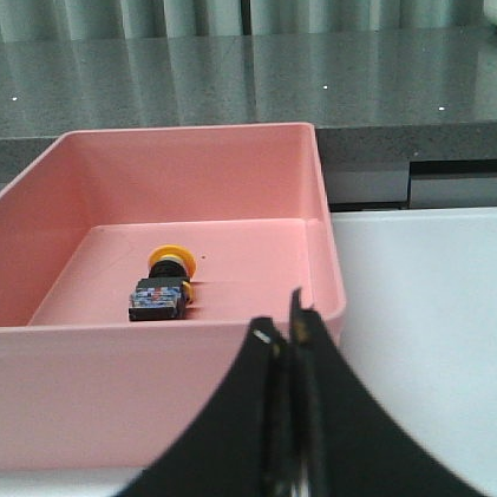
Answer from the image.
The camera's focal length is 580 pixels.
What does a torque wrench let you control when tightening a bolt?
It lets you control how much torque is applied to the bolt.
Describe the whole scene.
A pink, open-topped bin sits on a white surface, with a small black and yellow item inside it. Dark gripper fingers reach in from the bottom of the view. Behind the bin is a dark, speckled, glossy countertop.
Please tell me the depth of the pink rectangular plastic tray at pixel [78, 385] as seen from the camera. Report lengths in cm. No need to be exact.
29
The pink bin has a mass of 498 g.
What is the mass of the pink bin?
The pink bin has a mass of 498 g.
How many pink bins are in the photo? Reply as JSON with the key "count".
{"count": 1}
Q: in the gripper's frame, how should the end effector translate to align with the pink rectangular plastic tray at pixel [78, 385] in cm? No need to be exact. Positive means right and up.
-10, -12
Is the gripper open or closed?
The gripper is closed, with its fingertips together.
